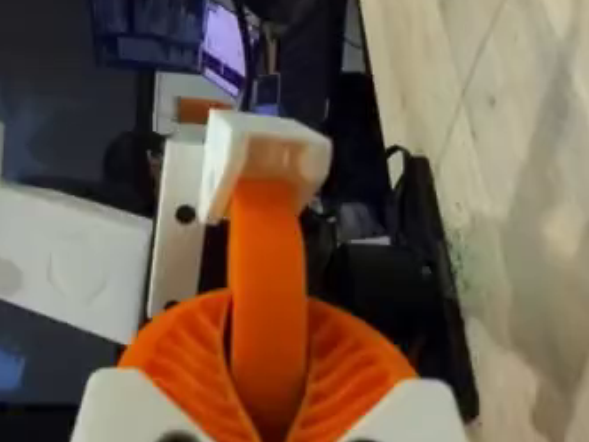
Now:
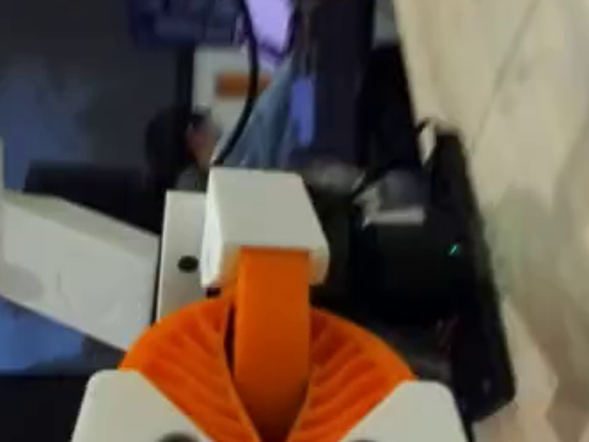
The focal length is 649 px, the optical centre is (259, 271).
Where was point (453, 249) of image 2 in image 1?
[422, 271]
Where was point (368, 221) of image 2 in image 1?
[340, 242]
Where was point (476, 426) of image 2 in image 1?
out of view
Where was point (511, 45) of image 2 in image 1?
[477, 79]
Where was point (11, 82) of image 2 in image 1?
out of view
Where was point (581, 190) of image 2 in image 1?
[545, 212]
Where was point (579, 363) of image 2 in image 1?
[543, 375]
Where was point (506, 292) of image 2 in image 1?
[471, 313]
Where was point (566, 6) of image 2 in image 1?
[530, 44]
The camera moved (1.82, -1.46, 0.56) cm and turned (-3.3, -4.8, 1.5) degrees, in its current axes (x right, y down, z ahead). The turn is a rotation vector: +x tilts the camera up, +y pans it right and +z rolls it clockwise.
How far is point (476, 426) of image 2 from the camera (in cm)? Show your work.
Same point in image 1: out of view, so can't triangulate
Estimated depth: about 43.0 cm
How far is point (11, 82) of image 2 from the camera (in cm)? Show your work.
Same point in image 1: out of view, so can't triangulate
Estimated depth: about 237.4 cm
